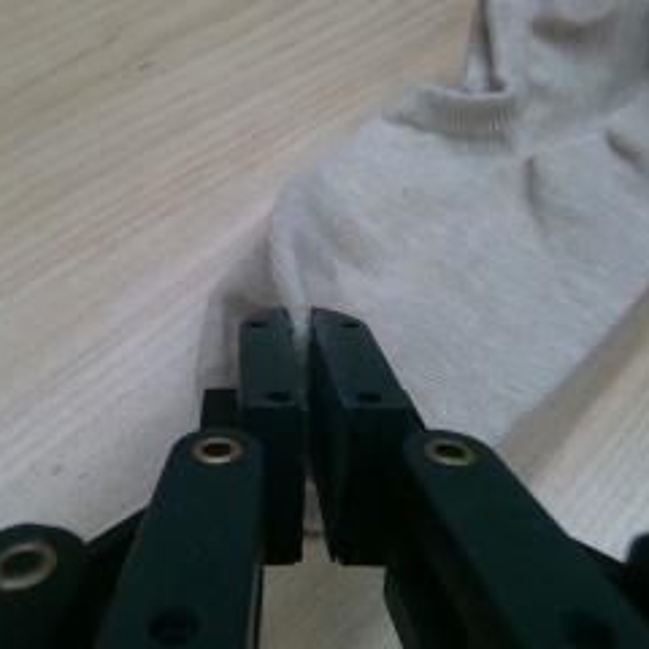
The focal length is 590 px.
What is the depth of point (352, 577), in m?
0.13
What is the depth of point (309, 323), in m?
0.11
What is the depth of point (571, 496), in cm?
13.5
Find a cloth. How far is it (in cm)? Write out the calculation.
Location: (482, 228)
Edge pixels: (372, 119), (627, 310)
Apparent span = √((627 − 372)² + (310 − 119)²) = 319 px
Real span ≈ 8.9 cm
Distance = focal length × real span ÷ apparent span = 590 × 8.9 ÷ 319 = 16.5 cm
